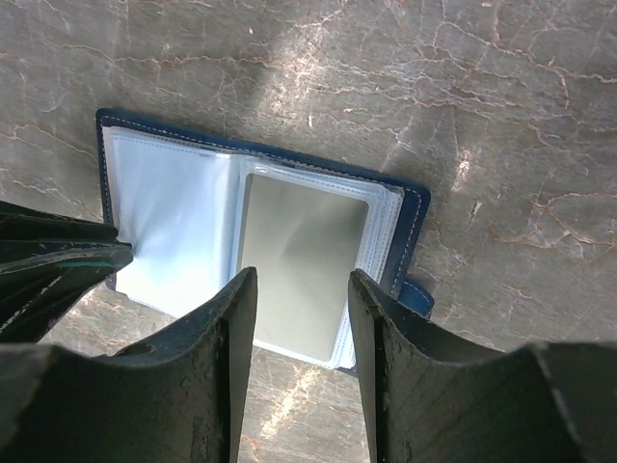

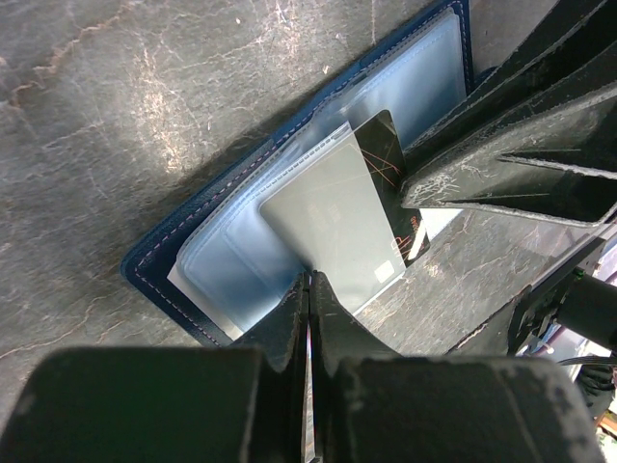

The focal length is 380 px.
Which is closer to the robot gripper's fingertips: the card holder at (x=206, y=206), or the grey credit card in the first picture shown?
The grey credit card.
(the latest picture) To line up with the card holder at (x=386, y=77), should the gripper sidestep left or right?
Right.
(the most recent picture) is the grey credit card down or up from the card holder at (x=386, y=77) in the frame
Down.
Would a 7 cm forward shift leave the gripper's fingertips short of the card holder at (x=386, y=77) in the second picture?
No.
